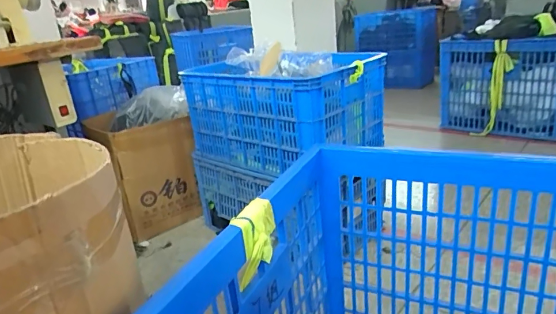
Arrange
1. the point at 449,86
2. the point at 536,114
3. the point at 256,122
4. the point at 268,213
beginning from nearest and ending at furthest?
1. the point at 268,213
2. the point at 256,122
3. the point at 536,114
4. the point at 449,86

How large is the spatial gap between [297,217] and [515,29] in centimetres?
195.6

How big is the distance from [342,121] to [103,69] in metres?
1.007

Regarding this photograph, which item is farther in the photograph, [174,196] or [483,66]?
[483,66]

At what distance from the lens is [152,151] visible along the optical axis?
1446 millimetres

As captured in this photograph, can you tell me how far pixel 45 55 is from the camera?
1.117 metres

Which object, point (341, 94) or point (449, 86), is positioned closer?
point (341, 94)

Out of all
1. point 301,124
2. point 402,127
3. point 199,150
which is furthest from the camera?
point 402,127

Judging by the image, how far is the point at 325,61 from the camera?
1.198 meters

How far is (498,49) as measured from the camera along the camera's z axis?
2.019 meters

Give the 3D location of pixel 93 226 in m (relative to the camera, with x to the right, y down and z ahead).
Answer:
(-0.211, 0.079, 0.466)

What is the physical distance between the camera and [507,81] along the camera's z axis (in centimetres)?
209.3

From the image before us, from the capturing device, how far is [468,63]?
2.144 metres

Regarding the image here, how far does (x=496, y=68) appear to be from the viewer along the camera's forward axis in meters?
2.089

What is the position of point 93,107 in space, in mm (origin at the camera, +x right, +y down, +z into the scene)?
(-763, -206, 1685)

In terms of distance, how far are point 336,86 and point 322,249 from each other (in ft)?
1.585

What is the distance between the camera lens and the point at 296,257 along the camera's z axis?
80.8 centimetres

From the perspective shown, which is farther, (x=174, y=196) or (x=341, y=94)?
(x=174, y=196)

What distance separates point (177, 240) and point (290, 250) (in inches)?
32.21

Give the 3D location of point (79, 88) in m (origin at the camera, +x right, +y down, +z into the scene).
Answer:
(-0.796, -0.273, 1.628)

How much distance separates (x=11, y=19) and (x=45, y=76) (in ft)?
0.599

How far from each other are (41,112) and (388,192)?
106.5 centimetres

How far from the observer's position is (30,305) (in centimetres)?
37.1
